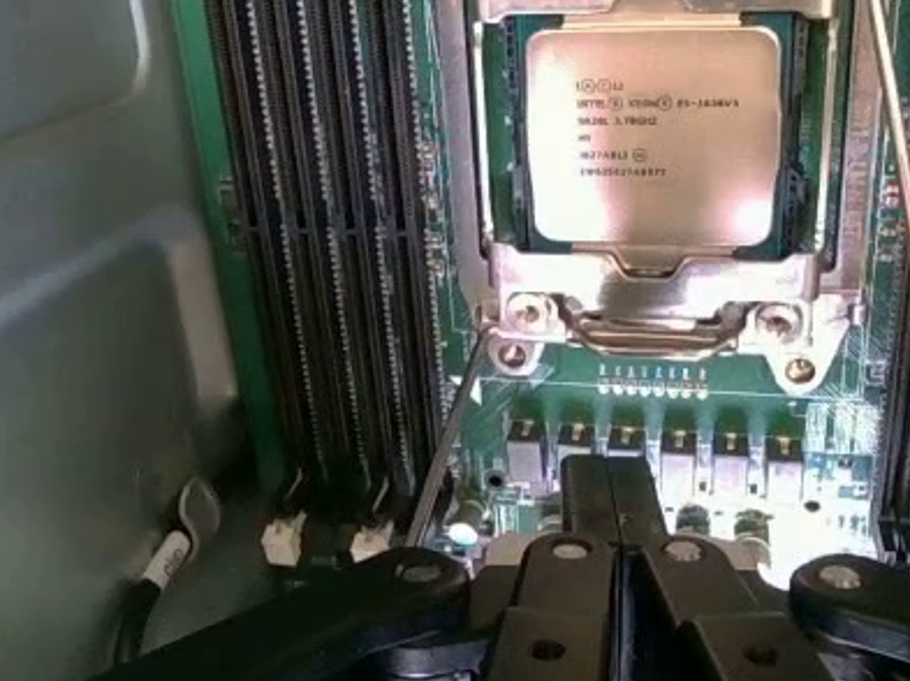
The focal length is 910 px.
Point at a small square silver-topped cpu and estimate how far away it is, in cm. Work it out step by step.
Pixel: (651, 119)
Endpoints: (526, 133), (781, 133)
Size in pixels = 781 - 526 = 255 px
Actual size: about 4.4 cm
Depth = focal length * actual size / size in pixels = 910 * 4.4 / 255 = 15.7 cm
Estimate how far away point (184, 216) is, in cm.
18.7
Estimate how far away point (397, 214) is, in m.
0.179
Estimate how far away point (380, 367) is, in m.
0.192
